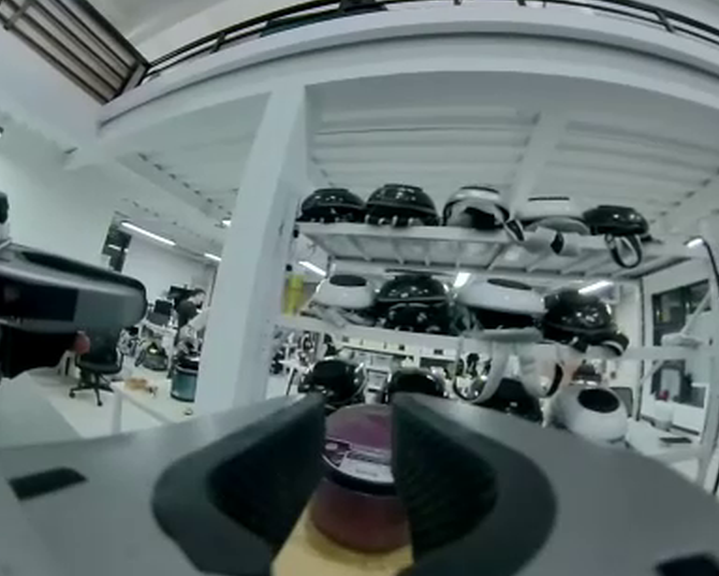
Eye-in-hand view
what depth is the cooker @ 360,494 at
Reply in plain English. The depth is 40 centimetres.
Could you figure out which of point 425,159 and point 270,49 is farther away? Reply in plain English. Point 425,159 is farther.
please estimate depth for point 279,94
Reply in plain English. The depth is 131 centimetres.
how far point 416,232 from point 279,94
Reply in plain English. I get 110 centimetres.
